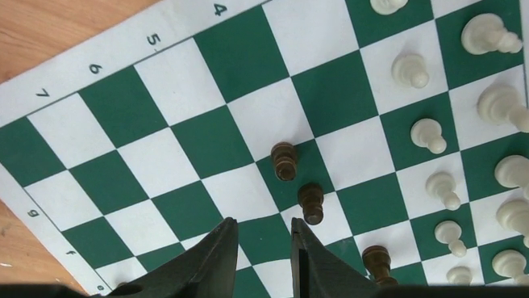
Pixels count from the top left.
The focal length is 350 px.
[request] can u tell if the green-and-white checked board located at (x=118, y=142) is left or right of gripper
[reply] left
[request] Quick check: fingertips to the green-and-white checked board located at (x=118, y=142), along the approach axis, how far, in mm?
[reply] 66
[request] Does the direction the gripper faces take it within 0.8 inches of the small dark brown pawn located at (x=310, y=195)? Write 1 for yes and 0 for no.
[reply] 0
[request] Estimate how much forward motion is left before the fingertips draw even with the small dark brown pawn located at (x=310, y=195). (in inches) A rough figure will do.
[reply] 2
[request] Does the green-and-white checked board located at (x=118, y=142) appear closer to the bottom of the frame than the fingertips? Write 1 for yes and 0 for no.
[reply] 0
